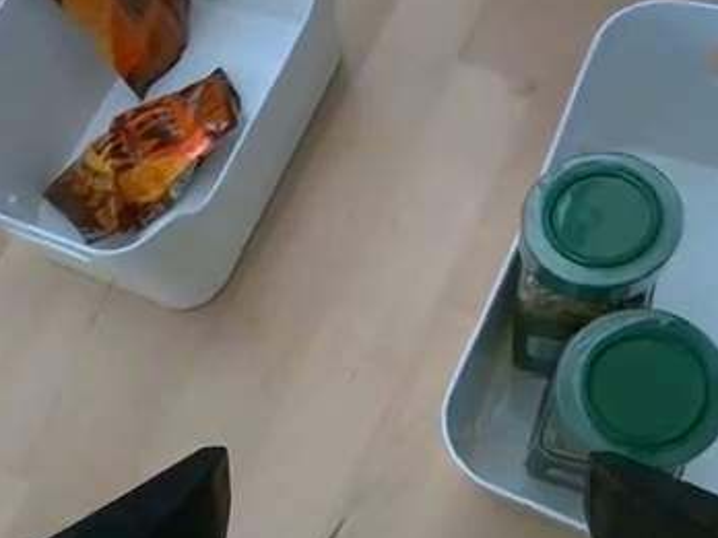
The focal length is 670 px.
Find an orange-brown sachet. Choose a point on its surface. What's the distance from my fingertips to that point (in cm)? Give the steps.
Where the fingertips would meet: pixel (394, 483), depth ~ 11.0 cm
Orange-brown sachet: pixel (112, 192), depth ~ 33.5 cm
Ahead = object depth - fingertip depth = 33.5 - 11.0 = 22.5 cm
Right of the fingertips ~ -12.0 cm
Down from the fingertips ~ -10.6 cm
Distance = sqrt(ahead**2 + right**2 + down**2) = sqrt(22.5**2 + (-12.0)**2 + (-10.6)**2) = 27.6 cm
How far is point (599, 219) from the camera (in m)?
0.197
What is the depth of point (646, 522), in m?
0.087
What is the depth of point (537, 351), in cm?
25.3
